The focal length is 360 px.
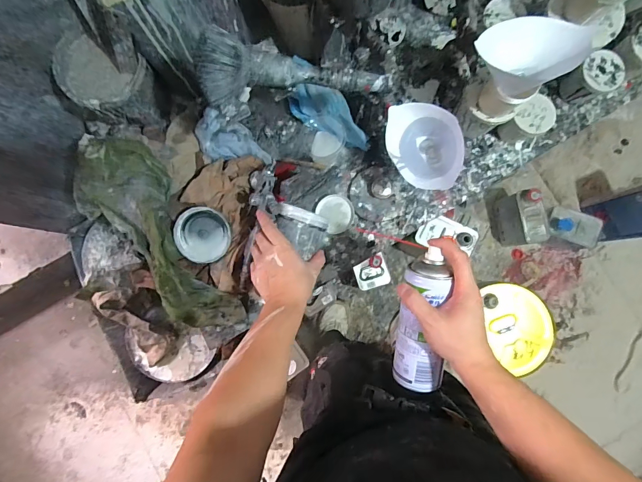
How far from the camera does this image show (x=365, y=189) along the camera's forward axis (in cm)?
65.4

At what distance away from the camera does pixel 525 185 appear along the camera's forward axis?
1.294m

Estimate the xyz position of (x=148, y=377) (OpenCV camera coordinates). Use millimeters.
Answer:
(-486, 385, 1025)

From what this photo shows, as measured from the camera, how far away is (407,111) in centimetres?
54.4

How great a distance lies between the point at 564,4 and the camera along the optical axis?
55.0cm

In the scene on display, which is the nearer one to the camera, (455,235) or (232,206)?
(232,206)

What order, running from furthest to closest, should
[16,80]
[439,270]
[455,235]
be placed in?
[455,235], [16,80], [439,270]

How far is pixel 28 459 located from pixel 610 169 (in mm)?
2345

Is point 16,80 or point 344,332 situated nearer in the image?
point 16,80

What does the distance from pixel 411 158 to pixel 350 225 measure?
0.159 meters

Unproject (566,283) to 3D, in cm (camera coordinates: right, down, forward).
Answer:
(84.8, 14.8, 125.3)

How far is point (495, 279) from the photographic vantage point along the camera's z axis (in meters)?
1.292

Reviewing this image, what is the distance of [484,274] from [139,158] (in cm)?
115.8

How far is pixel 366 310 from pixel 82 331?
1074 millimetres

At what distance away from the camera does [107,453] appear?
1.305 metres

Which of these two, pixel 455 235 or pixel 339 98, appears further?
pixel 455 235

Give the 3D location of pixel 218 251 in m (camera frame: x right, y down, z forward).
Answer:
(-0.184, 0.019, 0.650)

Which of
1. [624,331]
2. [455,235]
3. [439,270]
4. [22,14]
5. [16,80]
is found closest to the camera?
[439,270]

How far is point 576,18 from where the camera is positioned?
0.549 meters

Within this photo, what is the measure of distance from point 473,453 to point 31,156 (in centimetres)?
91.9

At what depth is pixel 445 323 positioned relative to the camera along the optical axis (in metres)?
0.408

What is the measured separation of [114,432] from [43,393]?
30.8 cm

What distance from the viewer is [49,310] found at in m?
1.404
